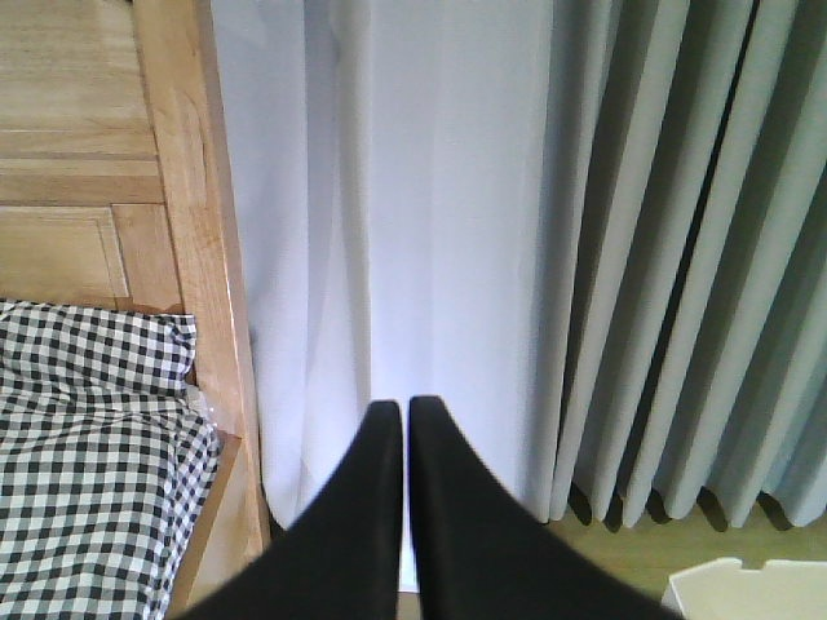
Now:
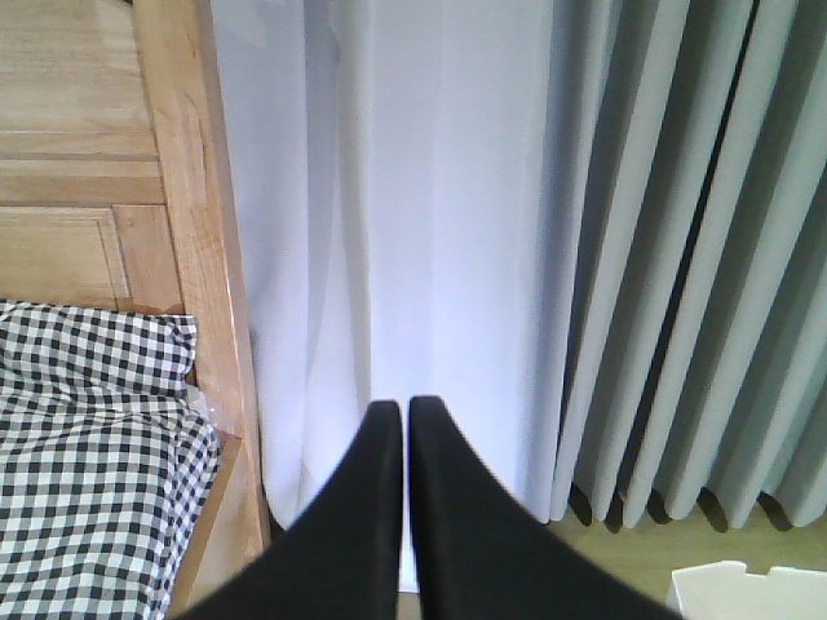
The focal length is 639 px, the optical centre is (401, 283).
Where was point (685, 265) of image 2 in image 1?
[685, 264]
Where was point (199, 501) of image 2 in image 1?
[199, 501]
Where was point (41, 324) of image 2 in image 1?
[41, 324]
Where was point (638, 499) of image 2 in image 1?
[638, 498]
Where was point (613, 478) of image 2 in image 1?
[612, 477]
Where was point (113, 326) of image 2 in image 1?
[112, 325]
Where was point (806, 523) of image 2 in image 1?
[806, 523]
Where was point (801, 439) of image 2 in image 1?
[801, 439]
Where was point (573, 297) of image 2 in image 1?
[572, 297]
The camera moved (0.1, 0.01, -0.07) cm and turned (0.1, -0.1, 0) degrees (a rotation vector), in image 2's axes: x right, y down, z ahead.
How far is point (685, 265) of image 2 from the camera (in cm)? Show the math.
In image 1: (685, 264)
Lens distortion: small
With the camera's turn undone = (685, 264) rotated by (-0.1, 0.1, 0) degrees = (686, 265)
Disparity in x = 686 - 685 = 1 px, too small to triangulate
Depth ≈ 100.7 cm
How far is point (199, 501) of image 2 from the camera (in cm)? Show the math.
In image 1: (199, 501)
Lens distortion: small
With the camera's turn undone = (199, 501) rotated by (-0.1, 0.1, 0) degrees = (200, 502)
Disparity in x = 200 - 199 = 1 px, too small to triangulate
Depth ≈ 75.3 cm
